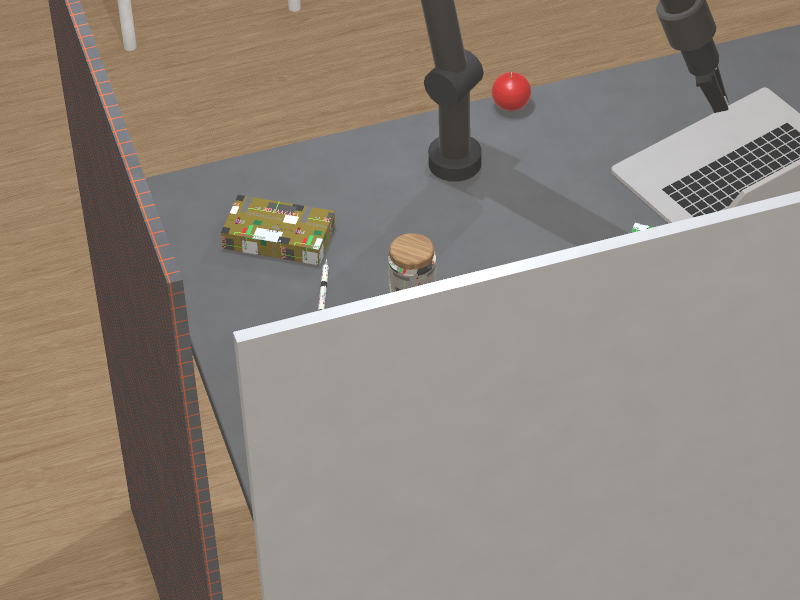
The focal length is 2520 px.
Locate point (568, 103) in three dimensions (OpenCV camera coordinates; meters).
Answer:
(0.279, -0.325, 4.170)

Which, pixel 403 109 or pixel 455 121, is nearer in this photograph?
pixel 455 121

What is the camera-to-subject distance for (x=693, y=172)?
13.213 feet

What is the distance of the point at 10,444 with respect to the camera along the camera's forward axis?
4757 millimetres

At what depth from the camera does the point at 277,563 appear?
3.564 meters

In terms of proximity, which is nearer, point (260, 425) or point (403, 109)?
point (260, 425)

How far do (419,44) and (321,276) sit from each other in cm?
172.1

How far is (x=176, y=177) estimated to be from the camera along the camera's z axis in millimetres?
4071

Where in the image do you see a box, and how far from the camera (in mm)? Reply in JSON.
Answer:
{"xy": [278, 229], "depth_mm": 3928}

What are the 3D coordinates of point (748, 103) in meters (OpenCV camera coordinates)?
(0.573, -0.323, 4.140)

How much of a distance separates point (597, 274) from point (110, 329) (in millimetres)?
1072

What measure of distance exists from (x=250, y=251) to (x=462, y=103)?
1.329 feet

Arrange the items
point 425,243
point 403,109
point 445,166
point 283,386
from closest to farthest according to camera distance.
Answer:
point 283,386, point 425,243, point 445,166, point 403,109

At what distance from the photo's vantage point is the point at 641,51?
5.499 m

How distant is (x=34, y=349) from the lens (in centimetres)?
492.7

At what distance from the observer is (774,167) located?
403.0 cm

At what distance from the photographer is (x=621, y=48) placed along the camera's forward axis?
18.072ft

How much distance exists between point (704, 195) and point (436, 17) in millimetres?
524

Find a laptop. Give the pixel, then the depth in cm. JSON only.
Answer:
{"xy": [720, 160], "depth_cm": 404.5}
